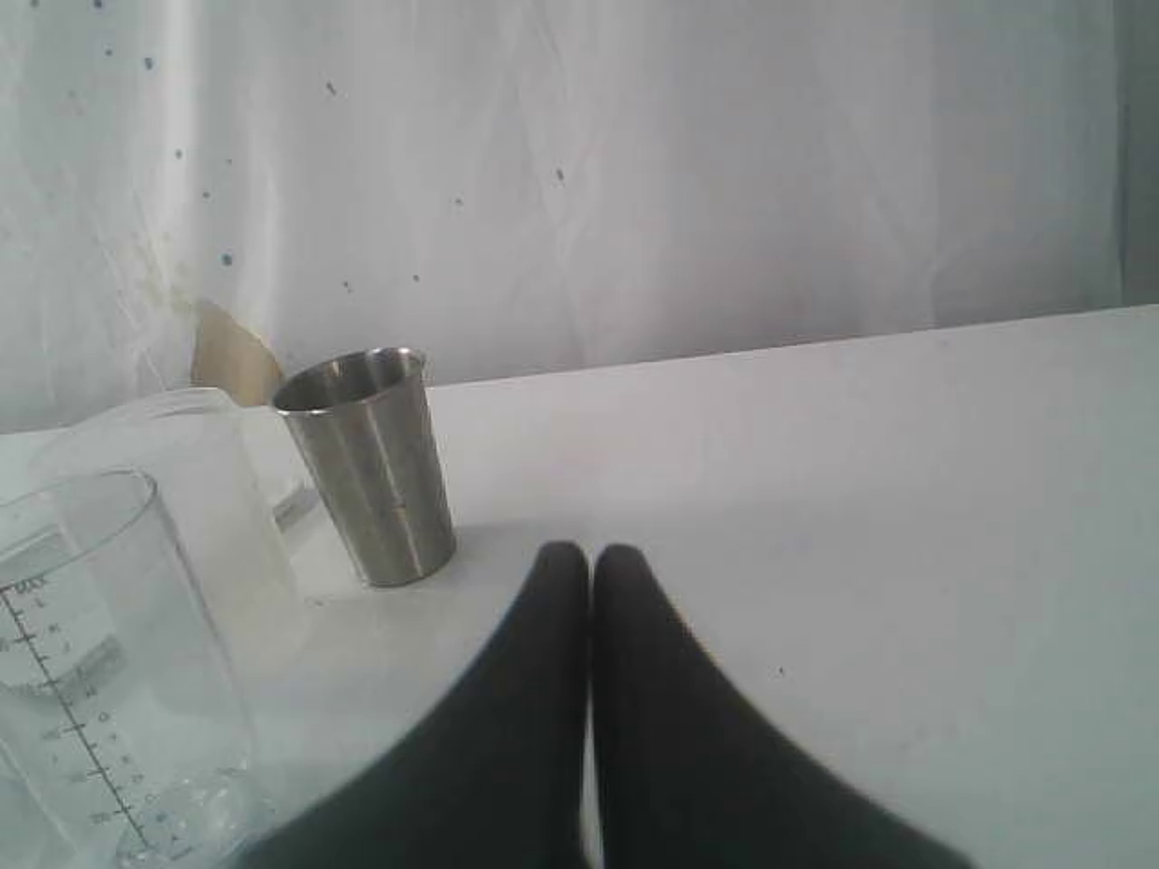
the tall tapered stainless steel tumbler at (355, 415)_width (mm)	66
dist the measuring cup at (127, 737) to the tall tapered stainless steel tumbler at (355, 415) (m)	0.186
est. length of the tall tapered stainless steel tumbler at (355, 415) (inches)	5.4
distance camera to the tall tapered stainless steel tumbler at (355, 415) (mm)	462
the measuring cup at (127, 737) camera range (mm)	319
